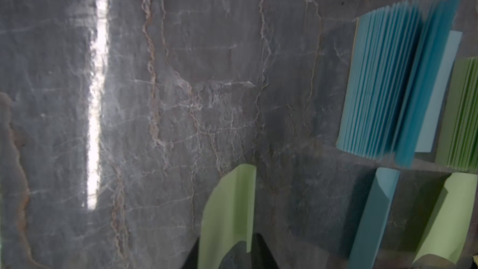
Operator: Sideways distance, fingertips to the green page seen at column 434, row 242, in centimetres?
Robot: 19.3 cm right
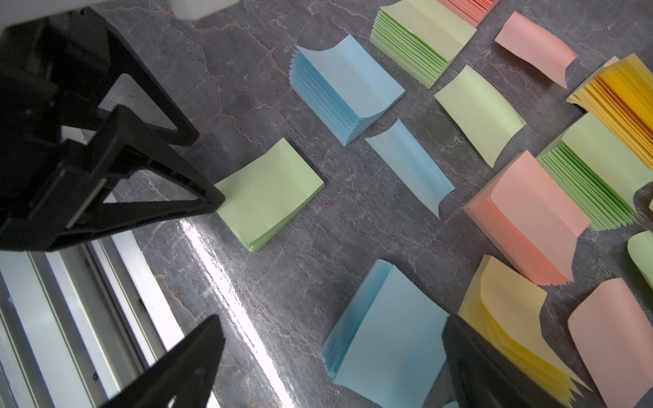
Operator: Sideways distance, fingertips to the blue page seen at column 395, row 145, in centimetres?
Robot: 5.7 cm right
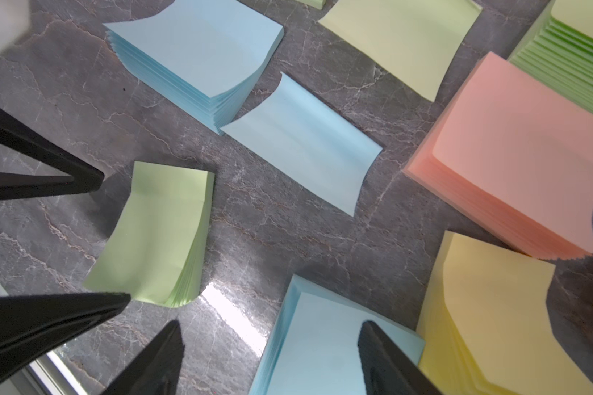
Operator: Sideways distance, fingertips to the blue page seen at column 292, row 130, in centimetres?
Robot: 1.4 cm right
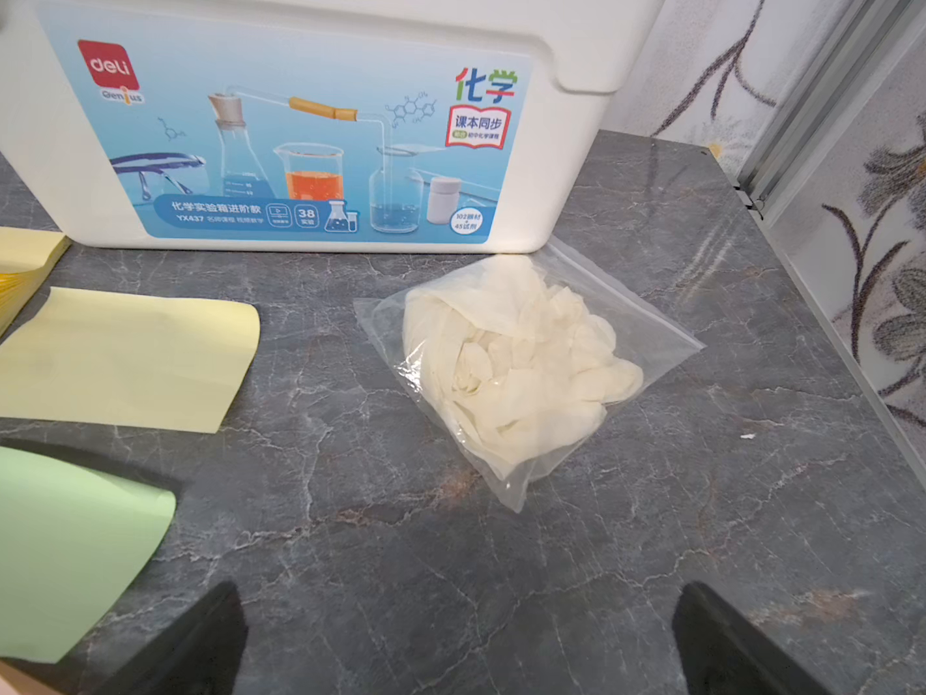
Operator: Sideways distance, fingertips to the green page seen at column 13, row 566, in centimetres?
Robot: 15.5 cm left
